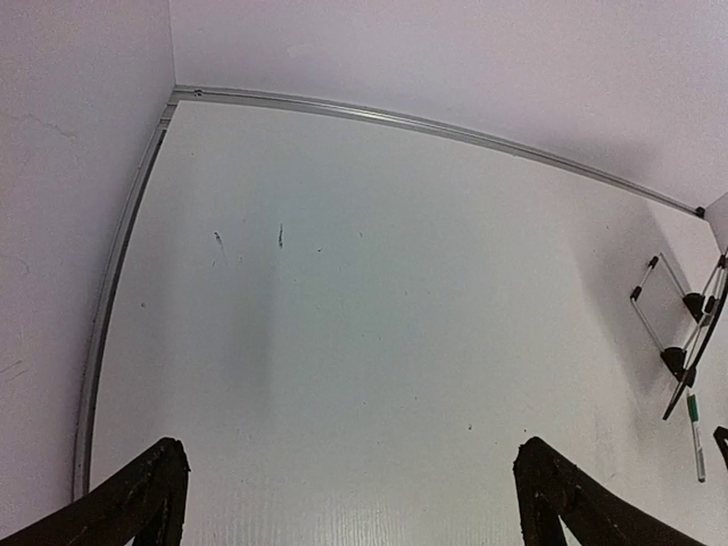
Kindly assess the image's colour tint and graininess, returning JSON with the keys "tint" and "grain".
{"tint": "slightly purple towards the edges and greenish in the centre", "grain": "noticeable"}
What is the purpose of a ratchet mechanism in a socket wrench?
It allows the handle to swing back freely while turning the fastener in only one direction.
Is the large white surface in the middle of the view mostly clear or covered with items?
The white surface is mostly clear, with only a few small marks on it.
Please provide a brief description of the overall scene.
The photo shows a largely bare white surface with a few dark marks, bordered by metallic trim and pale walls. A thin wire-like frame with black fittings stands near the right edge. Two dark textured gripper fingers extend into view from the bottom.
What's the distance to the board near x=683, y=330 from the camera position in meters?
0.472 meters, roughly.
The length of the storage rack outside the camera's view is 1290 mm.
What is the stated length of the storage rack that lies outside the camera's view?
1290 mm
